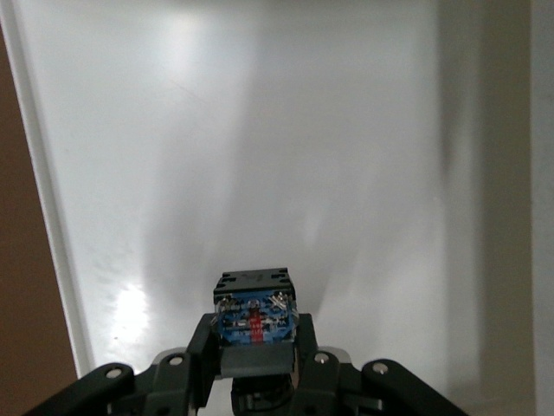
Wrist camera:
point (x=86, y=248) camera range:
16.0 cm
distance from camera to point (x=140, y=143):
15.4 cm
spatial distance point (x=92, y=194) to point (x=456, y=386):
23.1 cm
point (x=456, y=386) observed depth:
20.2 cm
point (x=92, y=194) depth from viewpoint:
15.6 cm
depth reading for point (x=425, y=387):
9.8 cm
distance from camera to point (x=69, y=110):
14.9 cm
lens-to-point (x=117, y=292) distance:
16.5 cm
